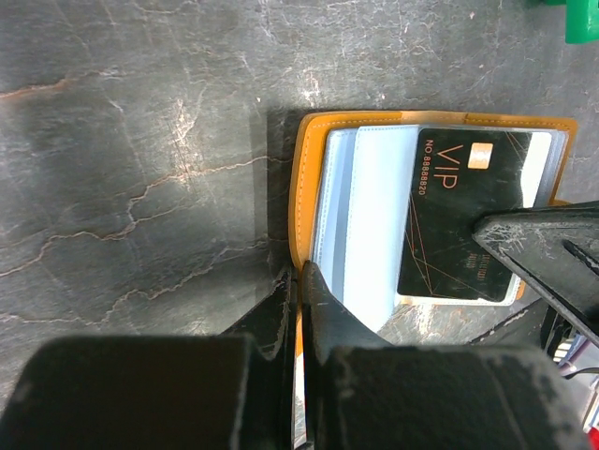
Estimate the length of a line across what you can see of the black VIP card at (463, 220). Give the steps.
True span ≈ 8.3 cm
Endpoints: (452, 297), (476, 130)
Span in the image = √((476 - 452)² + (297 - 130)²) = 169 px
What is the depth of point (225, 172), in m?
0.12
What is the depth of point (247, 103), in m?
0.12
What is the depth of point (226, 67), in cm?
11.1
